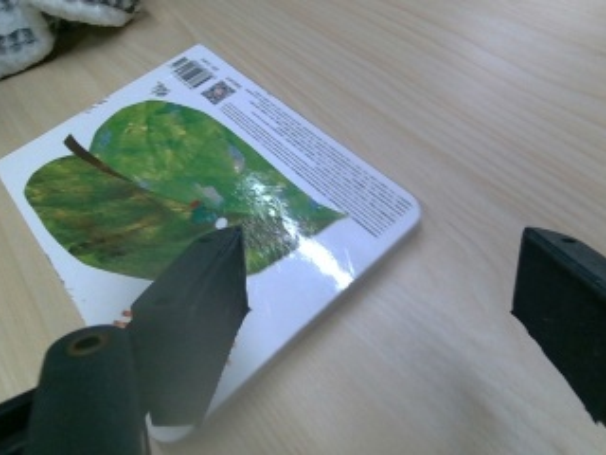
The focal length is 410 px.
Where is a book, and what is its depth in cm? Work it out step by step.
Pixel: (190, 156)
Edges: (79, 310), (294, 113)
Size in the image = sqrt((294 - 79)**2 + (310 - 113)**2) = 292 px
Real size ~ 12.7 cm
Depth = focal length * real size / size in the image = 410 * 12.7 / 292 = 17.8 cm
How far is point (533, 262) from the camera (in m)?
0.092
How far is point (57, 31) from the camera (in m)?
0.284
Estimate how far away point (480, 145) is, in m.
0.196
